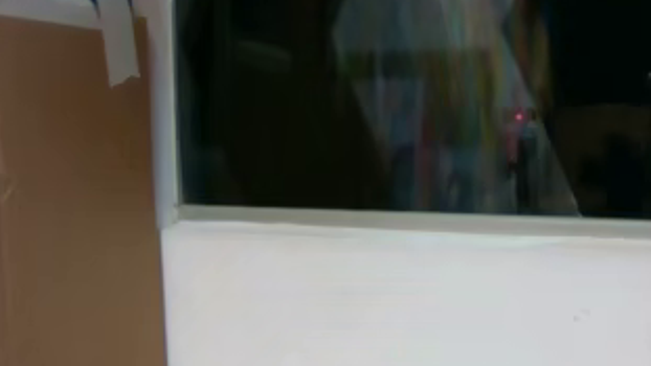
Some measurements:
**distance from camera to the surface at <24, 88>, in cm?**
Around 72.0 cm.

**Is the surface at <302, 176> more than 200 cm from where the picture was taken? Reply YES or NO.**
NO.

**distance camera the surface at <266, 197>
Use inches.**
Around 34.3 in.

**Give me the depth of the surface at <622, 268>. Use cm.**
Around 68.4 cm.

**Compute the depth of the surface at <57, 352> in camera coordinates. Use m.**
Around 0.764 m.

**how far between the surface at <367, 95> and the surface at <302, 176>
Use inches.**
Around 5.1 in.

